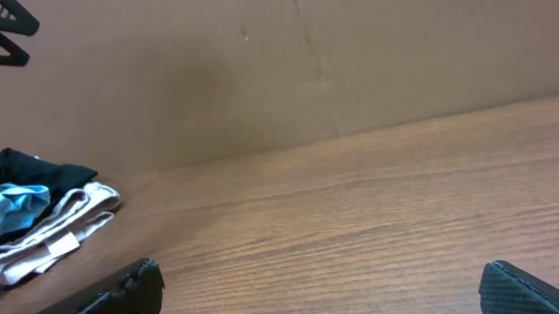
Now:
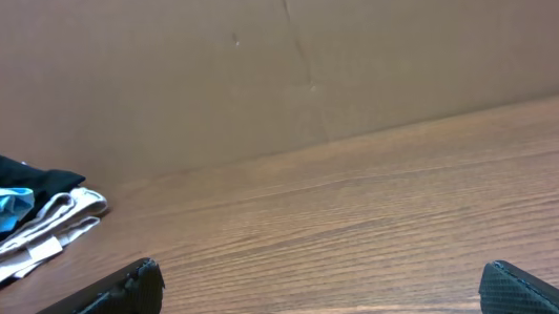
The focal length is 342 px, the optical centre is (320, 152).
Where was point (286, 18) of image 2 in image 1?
[296, 13]
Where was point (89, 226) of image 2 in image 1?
[104, 221]
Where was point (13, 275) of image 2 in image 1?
[34, 270]
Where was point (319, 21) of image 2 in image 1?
[331, 16]
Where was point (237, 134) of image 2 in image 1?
[247, 129]
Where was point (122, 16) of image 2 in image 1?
[129, 11]
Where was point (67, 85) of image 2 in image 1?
[76, 80]
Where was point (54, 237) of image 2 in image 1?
[70, 233]
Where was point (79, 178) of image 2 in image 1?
[91, 172]
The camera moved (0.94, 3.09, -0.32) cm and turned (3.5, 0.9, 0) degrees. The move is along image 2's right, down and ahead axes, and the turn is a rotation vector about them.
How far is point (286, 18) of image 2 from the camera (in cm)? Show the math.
Same point in image 1: (296, 13)
Lens distortion: small
Without the rotation = (296, 13) rotated by (-3.5, -0.9, 0) degrees = (291, 37)
Disparity in y = 37 − 18 = 19 px
Pixels from centre = 37 − 152 = -115 px
Depth = (focal length × move down − pixels from centre × move ahead) ÷ disparity = (342 × 3.09 − (-115) × (-0.32)) ÷ 19 = (1056.78 − 36.8) ÷ 19 = 1019.98 ÷ 19 = 53.7 cm
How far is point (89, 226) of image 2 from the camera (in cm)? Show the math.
Same point in image 1: (104, 221)
Lens distortion: small
Without the rotation = (104, 221) rotated by (-3.5, -0.9, 0) degrees = (93, 244)
Disparity in y = 244 − 226 = 18 px
Pixels from centre = 244 − 152 = 92 px
Depth = (focal length × move down − pixels from centre × move ahead) ÷ disparity = (342 × 3.09 − 92 × (-0.32)) ÷ 18 = (1056.78 − (-29.44)) ÷ 18 = 1086.22 ÷ 18 = 60.3 cm
